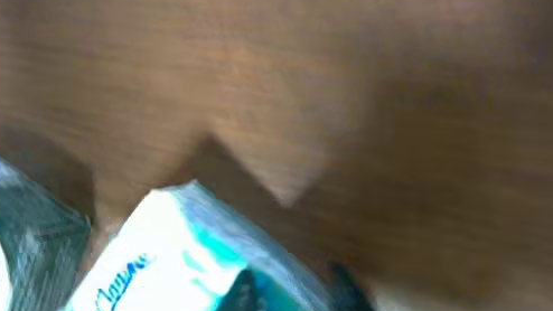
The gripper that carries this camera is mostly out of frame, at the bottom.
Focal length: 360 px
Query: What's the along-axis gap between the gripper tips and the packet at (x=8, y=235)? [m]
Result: 0.025 m
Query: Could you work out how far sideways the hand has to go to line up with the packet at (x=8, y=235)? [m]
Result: left by 0.090 m
